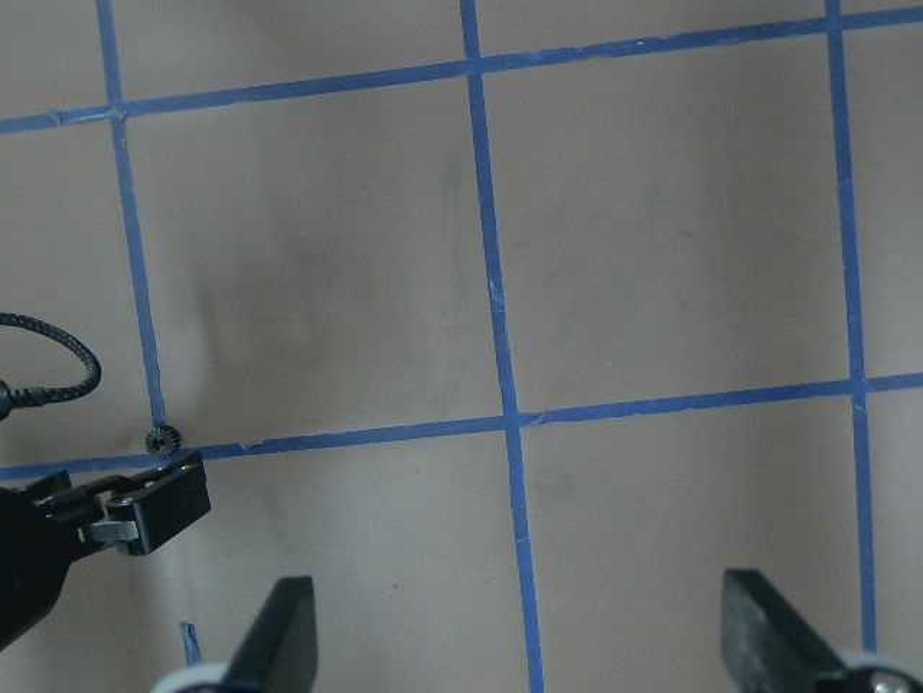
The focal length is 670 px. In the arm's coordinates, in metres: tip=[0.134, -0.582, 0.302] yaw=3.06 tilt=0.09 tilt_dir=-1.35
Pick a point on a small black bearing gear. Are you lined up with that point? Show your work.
Small black bearing gear: pixel (165, 439)
Spot straight below the gripper: (495, 417)
Gap right in the image ≈ -0.232 m
Gap up in the image ≈ -0.011 m
Image right, in the arm's axes = (cos(yaw), sin(yaw)) = (cos(3.06), sin(3.06)) = (-0.997, 0.082)
Image up, in the arm's axes = (-sin(yaw), cos(yaw)) = (-0.082, -0.997)
Move = gap right × image right + gap up × image up = -0.232 × (-0.997, 0.082) + (-0.011) × (-0.082, -0.997) = (0.232, -0.008) m
New position = tip + move = (0.134, -0.582) + (0.232, -0.008) = (0.366, -0.590) m
Length of the move = √(0.232² + (-0.008)²) = 0.232 m
Lined up (within 0.02 m)? 0.232 ≥ 0.02, so no
